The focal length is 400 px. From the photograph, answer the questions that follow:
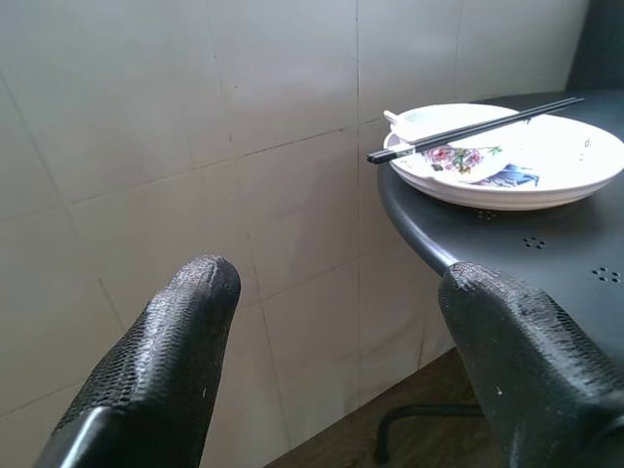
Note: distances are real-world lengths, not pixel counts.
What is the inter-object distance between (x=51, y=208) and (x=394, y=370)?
0.802 m

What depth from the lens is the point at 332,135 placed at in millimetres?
559

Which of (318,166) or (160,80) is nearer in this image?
(160,80)

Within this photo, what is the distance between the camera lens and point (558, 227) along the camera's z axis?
32.8 cm

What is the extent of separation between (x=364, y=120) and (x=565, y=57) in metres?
0.536

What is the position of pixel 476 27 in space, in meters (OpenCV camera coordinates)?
(0.256, -0.325, 0.621)

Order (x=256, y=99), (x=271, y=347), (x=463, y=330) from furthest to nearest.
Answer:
(x=271, y=347) > (x=256, y=99) > (x=463, y=330)

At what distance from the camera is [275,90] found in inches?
19.05

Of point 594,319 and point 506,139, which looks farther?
point 506,139

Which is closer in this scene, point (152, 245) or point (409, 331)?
point (152, 245)

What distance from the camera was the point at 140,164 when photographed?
43.7 centimetres

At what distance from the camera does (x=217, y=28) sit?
16.52 inches

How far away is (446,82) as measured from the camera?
2.082 ft

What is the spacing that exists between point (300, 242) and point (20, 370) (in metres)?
0.391

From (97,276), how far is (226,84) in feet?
0.887

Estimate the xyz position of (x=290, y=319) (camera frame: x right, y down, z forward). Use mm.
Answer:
(-42, 149, 689)

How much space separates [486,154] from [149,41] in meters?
0.344

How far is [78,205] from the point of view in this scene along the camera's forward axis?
16.60 inches

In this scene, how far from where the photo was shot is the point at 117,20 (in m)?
0.371

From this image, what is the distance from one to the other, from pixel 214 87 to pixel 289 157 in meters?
0.136

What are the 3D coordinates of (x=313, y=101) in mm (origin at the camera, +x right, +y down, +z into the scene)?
(-1, -172, 519)

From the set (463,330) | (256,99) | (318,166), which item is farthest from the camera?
(318,166)

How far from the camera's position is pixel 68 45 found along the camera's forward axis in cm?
35.9
